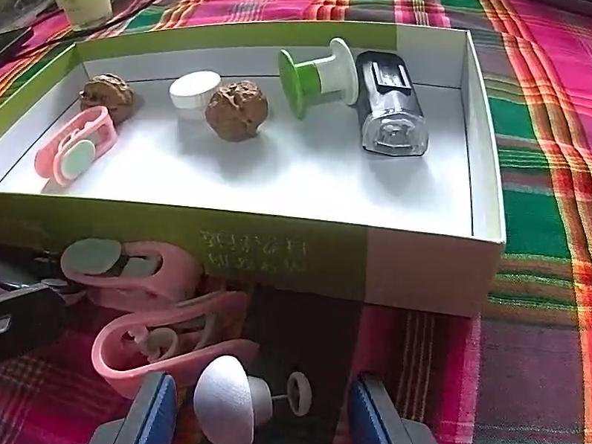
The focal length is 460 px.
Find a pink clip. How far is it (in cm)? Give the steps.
Location: (172, 341)
Edge pixels: (94, 366), (239, 330)
Size in the image = sqrt((239 - 94)**2 + (366 - 330)**2) = 149 px
Real size ~ 4.6 cm
Distance from the camera = focal length * real size / size in the image = 460 * 4.6 / 149 = 14.2 cm
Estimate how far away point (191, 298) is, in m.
0.147
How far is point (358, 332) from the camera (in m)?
0.139
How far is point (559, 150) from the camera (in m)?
0.174
